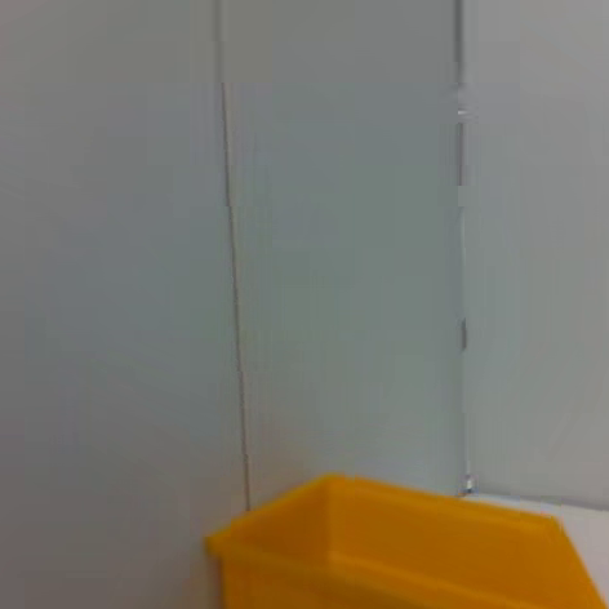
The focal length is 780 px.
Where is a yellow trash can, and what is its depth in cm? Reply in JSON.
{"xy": [401, 549], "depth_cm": 57.0}
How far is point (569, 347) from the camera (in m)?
0.809
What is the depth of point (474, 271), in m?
0.851
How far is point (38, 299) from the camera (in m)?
0.410
